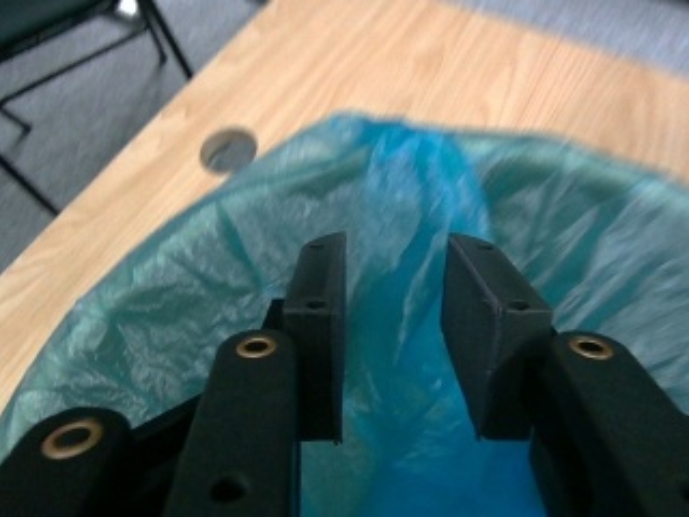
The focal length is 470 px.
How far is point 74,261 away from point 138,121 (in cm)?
103.4

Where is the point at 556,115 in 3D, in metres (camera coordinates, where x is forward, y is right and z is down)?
(0.378, 0.174, -0.117)

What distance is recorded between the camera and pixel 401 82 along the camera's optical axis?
41.1cm

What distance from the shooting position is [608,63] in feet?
1.30

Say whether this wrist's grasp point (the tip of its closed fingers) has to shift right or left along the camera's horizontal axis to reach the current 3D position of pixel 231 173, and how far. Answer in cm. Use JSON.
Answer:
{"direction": "left", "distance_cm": 10.5}

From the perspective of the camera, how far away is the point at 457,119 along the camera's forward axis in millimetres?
387

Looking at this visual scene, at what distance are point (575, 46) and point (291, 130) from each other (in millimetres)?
262

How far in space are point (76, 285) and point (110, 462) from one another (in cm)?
34.7

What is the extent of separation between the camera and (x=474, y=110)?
1.275 ft

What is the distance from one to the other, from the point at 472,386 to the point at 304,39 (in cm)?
43.6

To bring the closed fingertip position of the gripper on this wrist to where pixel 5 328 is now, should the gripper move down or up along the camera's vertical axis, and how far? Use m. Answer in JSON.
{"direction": "down", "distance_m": 0.044}

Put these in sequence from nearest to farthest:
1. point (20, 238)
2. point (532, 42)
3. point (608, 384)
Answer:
1. point (608, 384)
2. point (532, 42)
3. point (20, 238)

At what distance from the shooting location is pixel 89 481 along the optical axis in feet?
0.17

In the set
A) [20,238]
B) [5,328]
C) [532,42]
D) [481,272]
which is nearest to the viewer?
[481,272]

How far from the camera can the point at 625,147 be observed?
1.174ft

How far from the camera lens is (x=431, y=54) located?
0.42 metres

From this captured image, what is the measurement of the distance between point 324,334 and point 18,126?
1564mm

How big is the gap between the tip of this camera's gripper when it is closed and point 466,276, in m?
0.02

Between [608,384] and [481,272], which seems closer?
[608,384]

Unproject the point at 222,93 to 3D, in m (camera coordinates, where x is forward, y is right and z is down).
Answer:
(0.430, -0.111, -0.151)

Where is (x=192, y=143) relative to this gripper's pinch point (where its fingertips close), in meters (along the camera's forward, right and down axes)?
(0.293, -0.143, -0.107)

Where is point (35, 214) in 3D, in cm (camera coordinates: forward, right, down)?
(116.1, -76.2, -10.9)

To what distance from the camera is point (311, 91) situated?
419 mm

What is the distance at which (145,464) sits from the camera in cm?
6.5

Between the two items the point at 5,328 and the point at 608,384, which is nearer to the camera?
the point at 608,384

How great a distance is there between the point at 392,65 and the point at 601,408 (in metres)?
0.41

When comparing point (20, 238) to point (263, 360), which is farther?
point (20, 238)
